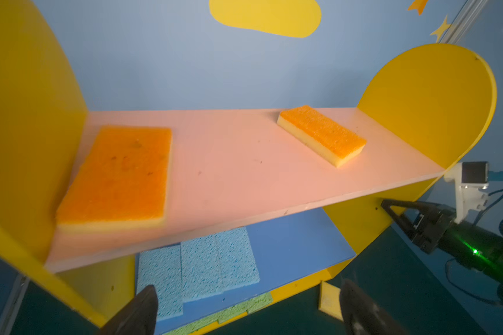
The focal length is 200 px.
Question: The orange sponge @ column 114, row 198 is the target. Which way does the pink top board @ column 246, row 175 have to move in the image to reach it, right or left?
Answer: left

Question: To get the pink top board @ column 246, row 175 over to the orange sponge, would it have to move closer to the camera or farther from the camera?
Answer: closer

Question: For the gripper to back away from the orange sponge, is the correct image-space direction up or down?
Answer: down

